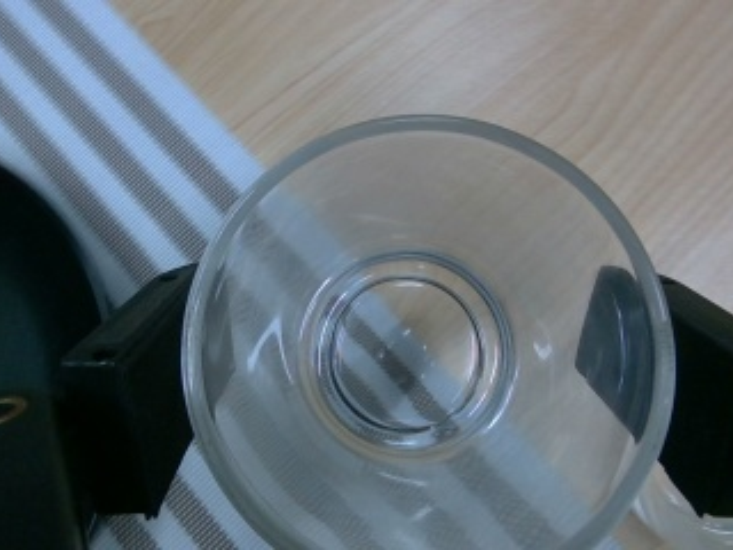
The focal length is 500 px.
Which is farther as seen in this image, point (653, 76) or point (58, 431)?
point (653, 76)

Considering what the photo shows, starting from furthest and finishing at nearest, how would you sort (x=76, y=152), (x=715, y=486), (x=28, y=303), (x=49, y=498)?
1. (x=76, y=152)
2. (x=28, y=303)
3. (x=715, y=486)
4. (x=49, y=498)

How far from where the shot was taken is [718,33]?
205 mm

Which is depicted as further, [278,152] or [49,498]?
[278,152]

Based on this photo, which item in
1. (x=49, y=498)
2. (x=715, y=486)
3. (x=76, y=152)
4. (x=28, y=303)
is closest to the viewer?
(x=49, y=498)

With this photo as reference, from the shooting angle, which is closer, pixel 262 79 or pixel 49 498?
pixel 49 498

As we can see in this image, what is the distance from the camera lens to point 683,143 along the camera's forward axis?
0.650ft

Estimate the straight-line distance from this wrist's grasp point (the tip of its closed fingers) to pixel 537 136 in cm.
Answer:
12.5

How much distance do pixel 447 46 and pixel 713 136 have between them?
0.113 meters

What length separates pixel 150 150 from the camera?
8.38 inches

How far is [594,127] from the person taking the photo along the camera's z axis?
0.202m

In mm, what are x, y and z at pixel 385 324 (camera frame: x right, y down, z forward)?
(6, 16, 161)

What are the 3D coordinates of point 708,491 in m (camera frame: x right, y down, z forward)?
(0.050, 0.032, 0.072)

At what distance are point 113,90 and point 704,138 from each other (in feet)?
0.820

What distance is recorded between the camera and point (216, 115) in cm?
21.4

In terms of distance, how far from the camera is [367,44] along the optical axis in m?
0.215

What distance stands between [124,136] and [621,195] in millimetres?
209

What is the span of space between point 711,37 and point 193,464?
27.0 cm

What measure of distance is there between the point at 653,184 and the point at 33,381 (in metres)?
0.255

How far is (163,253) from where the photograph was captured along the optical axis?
205mm

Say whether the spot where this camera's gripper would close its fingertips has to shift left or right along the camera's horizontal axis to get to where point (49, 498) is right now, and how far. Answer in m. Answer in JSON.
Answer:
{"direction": "left", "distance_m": 0.042}

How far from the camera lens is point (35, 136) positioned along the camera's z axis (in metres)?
0.219

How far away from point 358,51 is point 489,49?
0.056 m

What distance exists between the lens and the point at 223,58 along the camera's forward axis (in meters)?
0.218

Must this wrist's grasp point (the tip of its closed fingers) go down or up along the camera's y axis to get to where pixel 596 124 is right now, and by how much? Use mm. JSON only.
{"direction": "up", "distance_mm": 68}

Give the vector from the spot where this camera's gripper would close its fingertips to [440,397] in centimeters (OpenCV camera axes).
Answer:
(1.5, 3.1, 4.2)

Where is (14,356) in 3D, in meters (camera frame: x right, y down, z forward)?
(-0.138, 0.032, 0.193)
